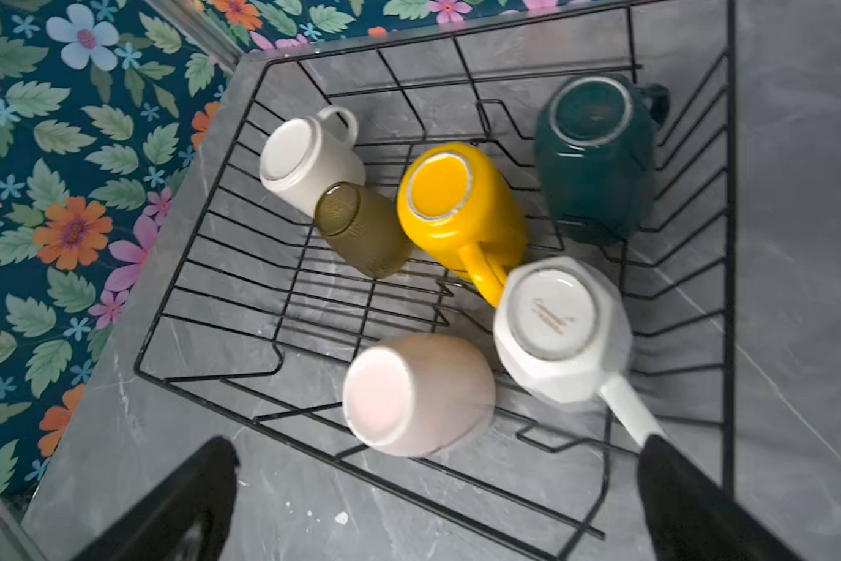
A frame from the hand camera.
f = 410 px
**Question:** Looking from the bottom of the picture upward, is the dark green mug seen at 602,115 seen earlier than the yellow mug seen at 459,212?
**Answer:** No.

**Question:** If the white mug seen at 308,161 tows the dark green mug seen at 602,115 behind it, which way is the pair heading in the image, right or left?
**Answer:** Left.

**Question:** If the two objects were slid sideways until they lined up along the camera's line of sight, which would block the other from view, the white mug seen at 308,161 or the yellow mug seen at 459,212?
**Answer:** The yellow mug.

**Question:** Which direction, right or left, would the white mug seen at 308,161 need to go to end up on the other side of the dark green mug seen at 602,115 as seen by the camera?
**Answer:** Right.

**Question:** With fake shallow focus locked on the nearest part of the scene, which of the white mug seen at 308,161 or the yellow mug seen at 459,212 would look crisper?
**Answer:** The yellow mug.

